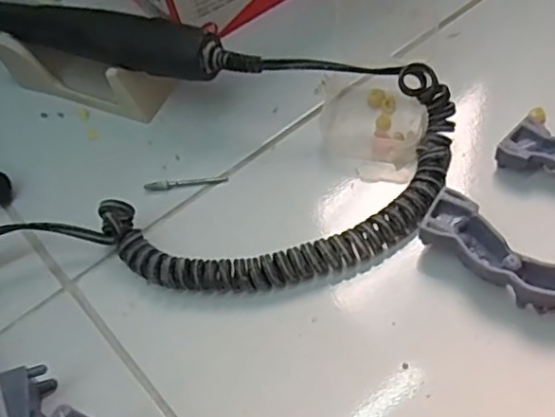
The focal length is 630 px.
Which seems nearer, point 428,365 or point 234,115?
point 428,365

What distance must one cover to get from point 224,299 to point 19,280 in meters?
0.11

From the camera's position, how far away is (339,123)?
36.1cm

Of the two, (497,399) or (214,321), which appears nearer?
(497,399)

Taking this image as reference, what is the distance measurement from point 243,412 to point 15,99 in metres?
0.24

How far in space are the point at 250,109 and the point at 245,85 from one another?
0.02 m

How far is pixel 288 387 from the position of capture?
0.926 feet

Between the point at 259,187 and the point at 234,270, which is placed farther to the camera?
the point at 259,187

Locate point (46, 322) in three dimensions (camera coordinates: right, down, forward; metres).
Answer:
(-0.111, 0.056, 0.319)

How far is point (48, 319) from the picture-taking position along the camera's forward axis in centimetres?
32.0

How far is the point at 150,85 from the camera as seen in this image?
36.9 centimetres

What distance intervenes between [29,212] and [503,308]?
0.25 metres

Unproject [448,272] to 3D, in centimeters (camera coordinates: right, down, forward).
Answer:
(8.4, 3.1, 29.9)

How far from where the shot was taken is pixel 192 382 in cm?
29.1

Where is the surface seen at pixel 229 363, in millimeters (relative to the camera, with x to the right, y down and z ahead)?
(-22, 72, 292)

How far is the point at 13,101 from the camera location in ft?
1.32

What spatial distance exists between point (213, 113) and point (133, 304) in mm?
124

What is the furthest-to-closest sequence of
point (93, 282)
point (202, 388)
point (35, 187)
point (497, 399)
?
point (35, 187)
point (93, 282)
point (202, 388)
point (497, 399)

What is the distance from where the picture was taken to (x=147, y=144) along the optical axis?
37.4 cm

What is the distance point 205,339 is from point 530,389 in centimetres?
15.2

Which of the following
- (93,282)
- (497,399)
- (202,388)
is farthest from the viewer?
(93,282)

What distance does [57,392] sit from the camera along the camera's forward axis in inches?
11.80

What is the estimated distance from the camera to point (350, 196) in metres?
0.33
